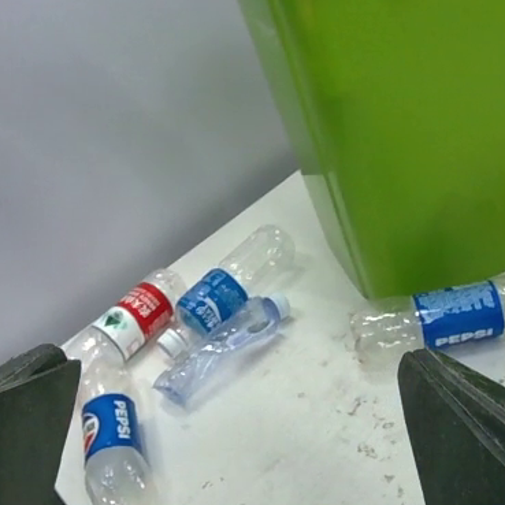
Query: Is the blue label at (459, 311) too wide to fit between the fingers when they open to 9 cm?
Result: no
Query: Which way, left or right, should the blue label at (459, 311) be dragged across the image to reach the dark red label at (144, 301)?
Result: left
